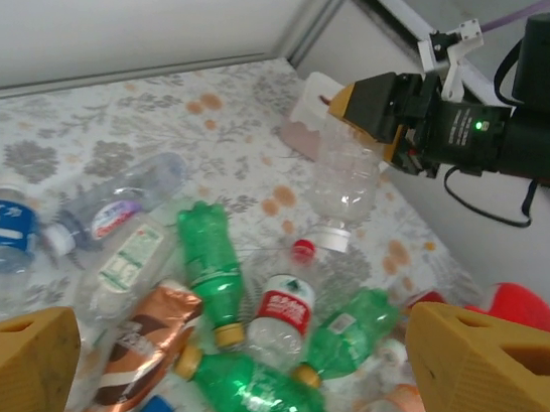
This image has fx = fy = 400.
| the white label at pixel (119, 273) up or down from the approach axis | down |
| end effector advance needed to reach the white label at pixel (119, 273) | 228 millimetres |
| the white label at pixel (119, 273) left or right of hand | left |
